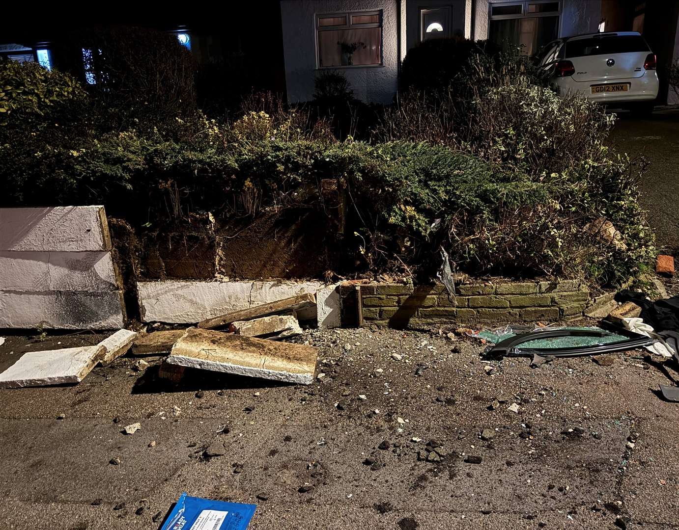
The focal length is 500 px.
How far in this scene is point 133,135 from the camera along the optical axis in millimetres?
5336

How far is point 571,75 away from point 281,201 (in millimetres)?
7984

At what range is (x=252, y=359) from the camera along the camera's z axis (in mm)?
3928

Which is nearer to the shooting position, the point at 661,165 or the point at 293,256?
the point at 293,256

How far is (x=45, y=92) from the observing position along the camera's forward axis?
5598mm

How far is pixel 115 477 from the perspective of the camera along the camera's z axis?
2979 mm

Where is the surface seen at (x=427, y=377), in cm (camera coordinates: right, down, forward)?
(69, 88, 394)

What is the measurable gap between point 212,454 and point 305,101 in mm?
10422

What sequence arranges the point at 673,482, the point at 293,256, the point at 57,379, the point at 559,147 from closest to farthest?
1. the point at 673,482
2. the point at 57,379
3. the point at 293,256
4. the point at 559,147

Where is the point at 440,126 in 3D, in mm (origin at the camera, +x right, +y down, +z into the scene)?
(1316, -1794, 6516)

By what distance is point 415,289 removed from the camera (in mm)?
4582

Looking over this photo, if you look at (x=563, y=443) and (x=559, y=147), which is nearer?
(x=563, y=443)

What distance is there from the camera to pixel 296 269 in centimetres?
489

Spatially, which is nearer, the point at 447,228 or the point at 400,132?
the point at 447,228

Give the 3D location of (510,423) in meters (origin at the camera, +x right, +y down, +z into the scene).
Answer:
(1.12, 1.04, 3.30)

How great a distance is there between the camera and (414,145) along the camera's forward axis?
18.1 feet

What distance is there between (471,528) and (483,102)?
222 inches

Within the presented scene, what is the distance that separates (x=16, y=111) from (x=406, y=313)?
460 centimetres

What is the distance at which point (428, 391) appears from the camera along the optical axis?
147 inches

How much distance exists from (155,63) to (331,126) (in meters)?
3.20

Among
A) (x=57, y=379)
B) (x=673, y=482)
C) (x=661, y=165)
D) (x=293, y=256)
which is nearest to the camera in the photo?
(x=673, y=482)

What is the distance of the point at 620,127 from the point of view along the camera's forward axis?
9.97 m

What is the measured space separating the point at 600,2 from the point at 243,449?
1473 cm
